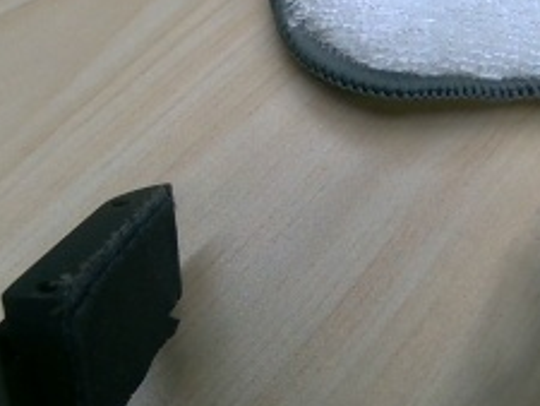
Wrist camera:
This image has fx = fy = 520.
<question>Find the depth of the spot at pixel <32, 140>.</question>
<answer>12.7 centimeters</answer>
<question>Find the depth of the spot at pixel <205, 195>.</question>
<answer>11.6 centimeters</answer>
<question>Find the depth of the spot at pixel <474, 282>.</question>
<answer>10.1 centimeters</answer>
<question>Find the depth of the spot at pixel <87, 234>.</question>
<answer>7.6 centimeters</answer>
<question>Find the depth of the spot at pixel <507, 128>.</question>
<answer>11.5 centimeters</answer>
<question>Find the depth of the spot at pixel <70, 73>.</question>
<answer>13.5 centimeters</answer>
